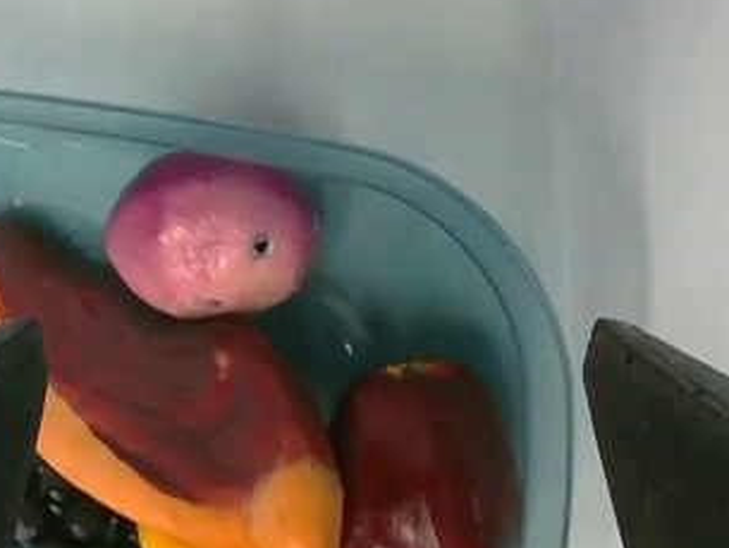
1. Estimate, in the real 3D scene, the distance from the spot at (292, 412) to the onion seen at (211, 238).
6.4 centimeters
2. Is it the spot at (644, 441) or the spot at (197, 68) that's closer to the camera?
the spot at (644, 441)
